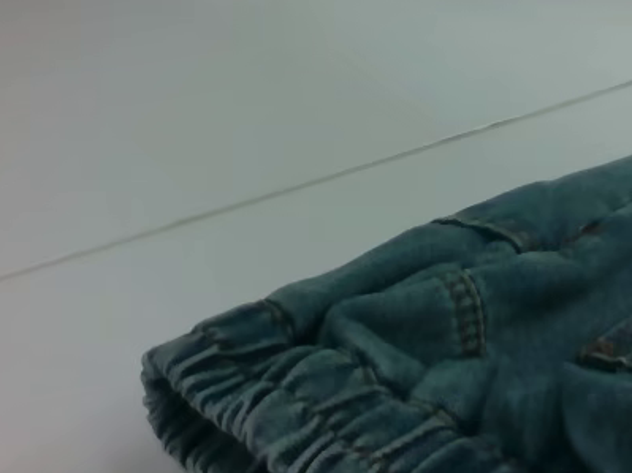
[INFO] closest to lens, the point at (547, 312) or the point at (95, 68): the point at (547, 312)
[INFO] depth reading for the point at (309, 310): 279 millimetres
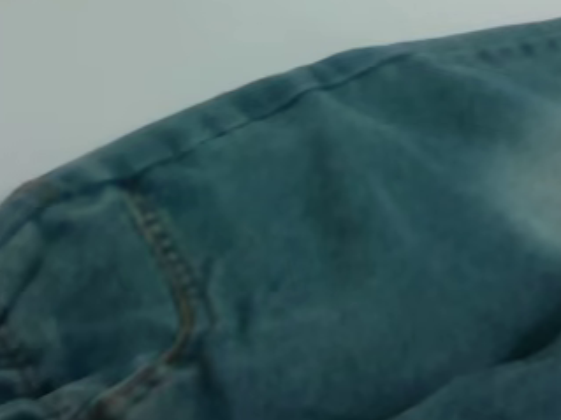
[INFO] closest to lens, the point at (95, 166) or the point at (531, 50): the point at (95, 166)
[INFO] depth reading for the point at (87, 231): 350 millimetres
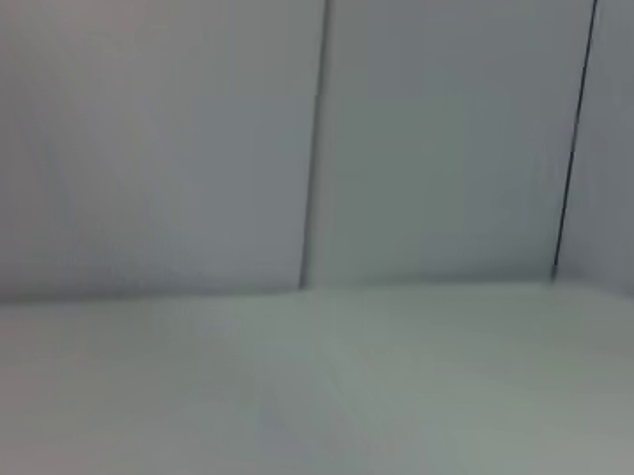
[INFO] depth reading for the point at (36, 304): 966 millimetres
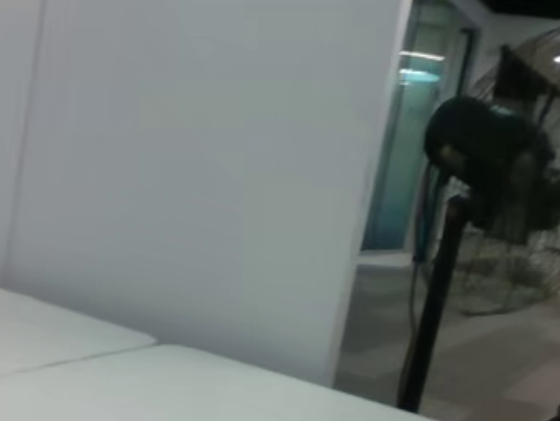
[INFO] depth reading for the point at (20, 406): 674 millimetres
